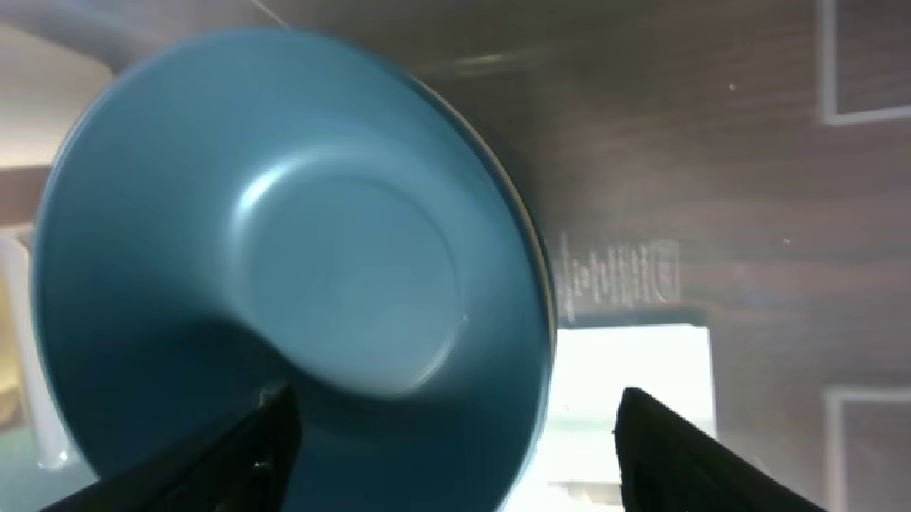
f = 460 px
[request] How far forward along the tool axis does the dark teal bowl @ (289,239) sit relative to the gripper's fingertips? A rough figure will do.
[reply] 11 cm or so.
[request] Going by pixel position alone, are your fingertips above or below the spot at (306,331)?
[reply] The fingertips appear below the spot at (306,331) in the photo.
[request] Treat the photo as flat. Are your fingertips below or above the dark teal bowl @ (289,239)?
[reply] The fingertips appear below the dark teal bowl @ (289,239) in the photo.
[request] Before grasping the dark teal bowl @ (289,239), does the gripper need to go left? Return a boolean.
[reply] True
